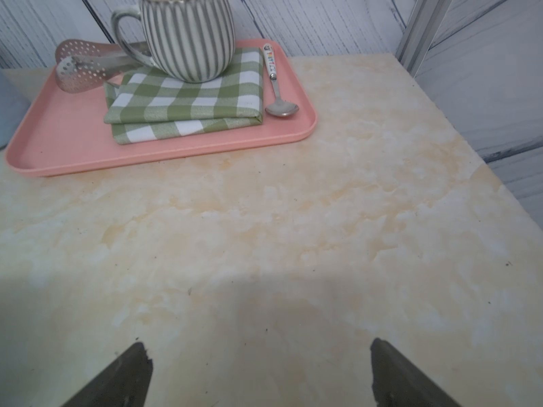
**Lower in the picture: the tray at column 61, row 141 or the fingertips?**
The fingertips are lower in the picture.

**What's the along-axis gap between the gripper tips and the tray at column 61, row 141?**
Around 17.9 centimetres to go.

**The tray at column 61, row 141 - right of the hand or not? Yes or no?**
no

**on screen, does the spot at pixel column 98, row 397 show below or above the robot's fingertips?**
The spot at pixel column 98, row 397 appears below the robot's fingertips in the picture.

